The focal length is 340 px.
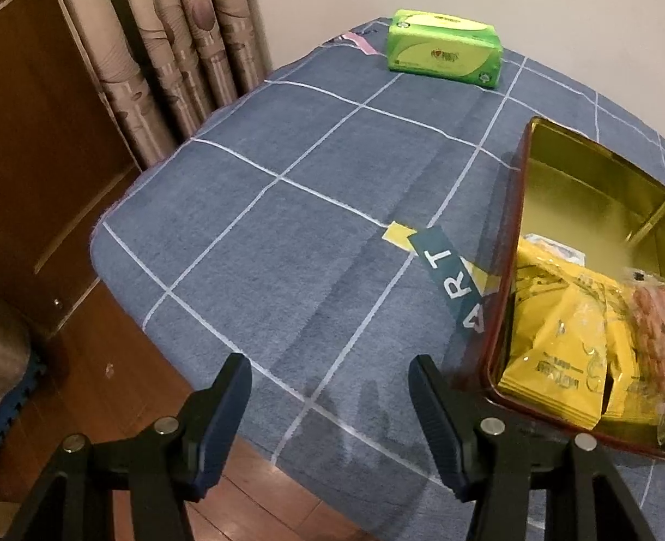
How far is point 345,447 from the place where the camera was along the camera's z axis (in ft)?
0.530

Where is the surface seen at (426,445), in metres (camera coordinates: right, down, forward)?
(0.051, 0.094, 0.158)

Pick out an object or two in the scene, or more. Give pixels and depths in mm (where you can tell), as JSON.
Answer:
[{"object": "patterned curtain", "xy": [161, 3]}, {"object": "gold-lined tin", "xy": [580, 183], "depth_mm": 246}, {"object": "green tissue pack", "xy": [444, 49], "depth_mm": 303}]

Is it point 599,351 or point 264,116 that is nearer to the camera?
point 599,351

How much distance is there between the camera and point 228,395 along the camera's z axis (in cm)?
8.7

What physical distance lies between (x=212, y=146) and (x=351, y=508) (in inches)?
12.42

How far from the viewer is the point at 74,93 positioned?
1.715ft

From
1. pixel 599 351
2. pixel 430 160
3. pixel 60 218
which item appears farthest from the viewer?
pixel 60 218

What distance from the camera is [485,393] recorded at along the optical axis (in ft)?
0.435

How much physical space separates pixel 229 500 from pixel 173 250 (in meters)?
0.610

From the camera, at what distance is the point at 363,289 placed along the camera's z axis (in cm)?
20.9

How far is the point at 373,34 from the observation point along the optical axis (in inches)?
16.31

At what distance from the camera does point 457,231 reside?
22.7cm

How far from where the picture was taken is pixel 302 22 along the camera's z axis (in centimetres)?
59.1

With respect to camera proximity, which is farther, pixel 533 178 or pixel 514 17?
pixel 514 17

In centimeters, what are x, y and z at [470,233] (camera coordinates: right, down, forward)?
(9.9, -2.6, 22.5)

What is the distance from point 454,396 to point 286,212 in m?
0.192

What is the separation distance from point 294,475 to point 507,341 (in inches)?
5.32
